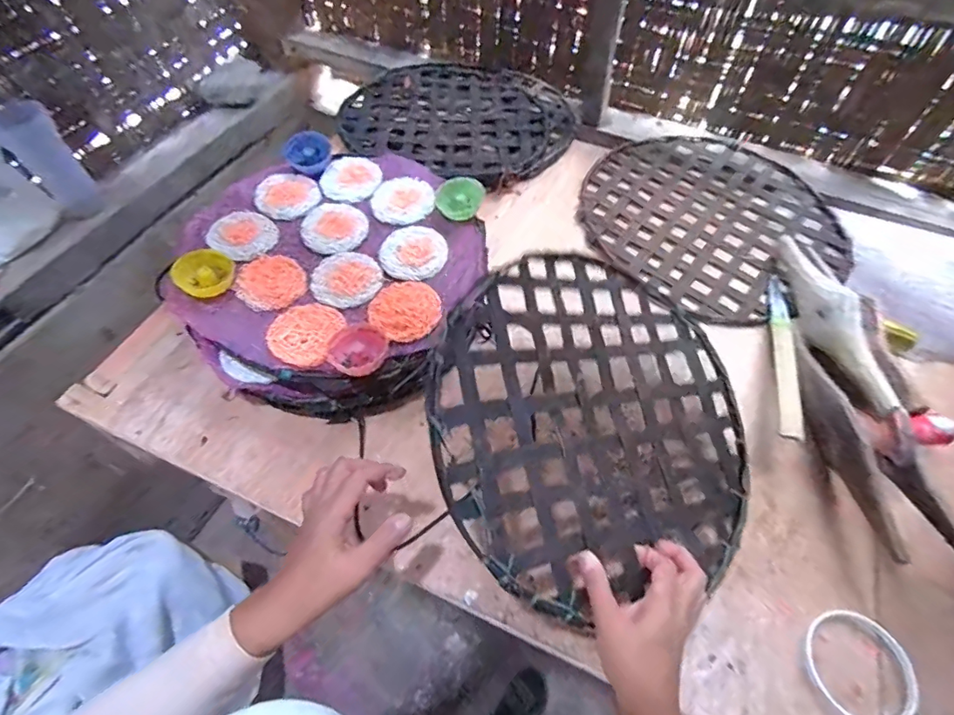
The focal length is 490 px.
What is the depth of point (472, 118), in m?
0.859
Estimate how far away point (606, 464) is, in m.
0.467
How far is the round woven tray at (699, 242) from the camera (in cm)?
75.2
